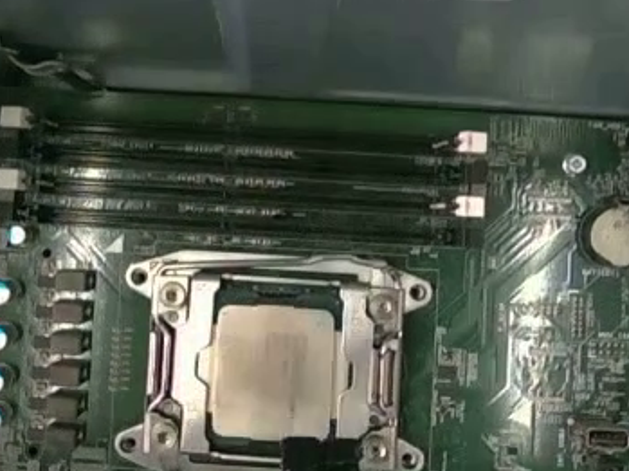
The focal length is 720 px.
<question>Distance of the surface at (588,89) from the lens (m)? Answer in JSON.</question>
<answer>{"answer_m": 0.217}</answer>
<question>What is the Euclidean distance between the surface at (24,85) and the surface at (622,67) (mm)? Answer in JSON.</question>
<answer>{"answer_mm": 187}</answer>
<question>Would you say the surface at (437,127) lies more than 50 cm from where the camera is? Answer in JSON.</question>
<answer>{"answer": false}</answer>
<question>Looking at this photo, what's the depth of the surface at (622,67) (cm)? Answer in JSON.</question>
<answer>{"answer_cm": 19.3}</answer>
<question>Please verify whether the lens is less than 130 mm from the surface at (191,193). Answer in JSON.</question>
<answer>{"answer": false}</answer>
